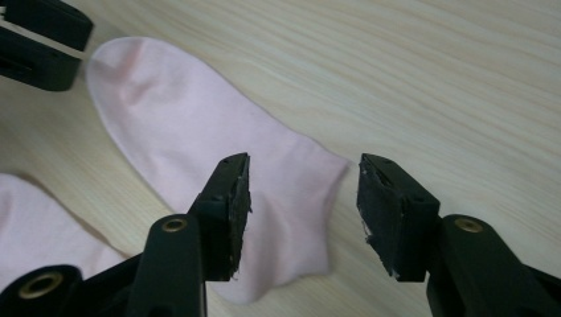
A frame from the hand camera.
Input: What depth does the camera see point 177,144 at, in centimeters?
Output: Depth: 18.1 centimeters.
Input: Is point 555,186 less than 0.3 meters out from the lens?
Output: Yes
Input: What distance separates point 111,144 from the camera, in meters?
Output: Somewhere near 0.189 meters.
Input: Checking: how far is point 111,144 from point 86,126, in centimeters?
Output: Just about 2.7 centimeters.
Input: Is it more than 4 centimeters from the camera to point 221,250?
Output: Yes
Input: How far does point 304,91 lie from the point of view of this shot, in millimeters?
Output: I'd estimate 180 millimeters.
